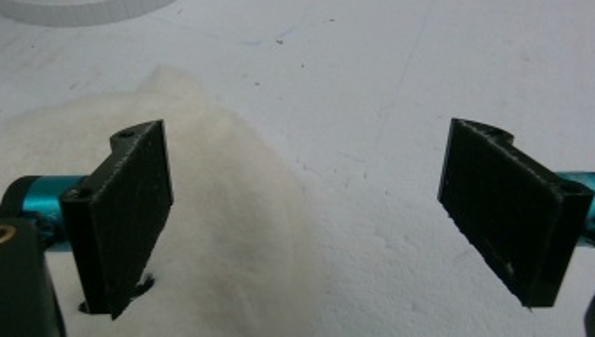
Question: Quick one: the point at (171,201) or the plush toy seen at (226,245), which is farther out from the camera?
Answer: The plush toy seen at (226,245)

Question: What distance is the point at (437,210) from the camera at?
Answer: ~17.2 centimeters

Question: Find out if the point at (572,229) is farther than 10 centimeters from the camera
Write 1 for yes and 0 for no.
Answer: 0

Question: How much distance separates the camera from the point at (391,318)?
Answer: ~14.1 centimeters

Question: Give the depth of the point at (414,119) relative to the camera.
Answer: ~20.2 centimeters

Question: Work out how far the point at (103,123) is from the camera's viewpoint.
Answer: ~18.7 centimeters

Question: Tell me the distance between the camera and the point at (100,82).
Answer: ~20.6 centimeters

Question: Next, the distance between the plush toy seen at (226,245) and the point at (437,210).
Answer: ~9.3 centimeters

